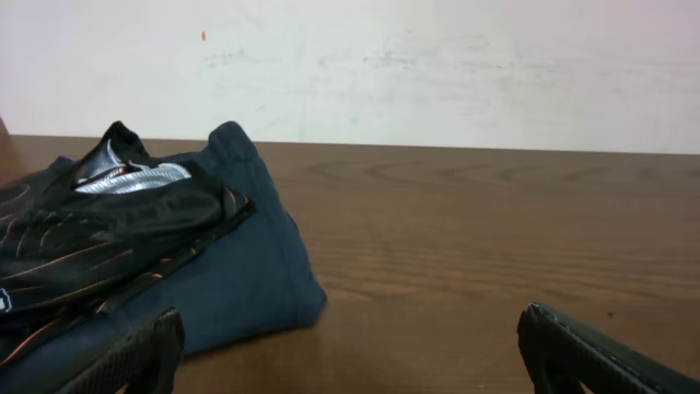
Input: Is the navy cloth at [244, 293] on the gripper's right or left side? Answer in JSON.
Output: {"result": "left"}
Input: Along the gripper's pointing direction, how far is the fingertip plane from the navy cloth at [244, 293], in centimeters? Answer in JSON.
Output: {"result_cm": 12.6}
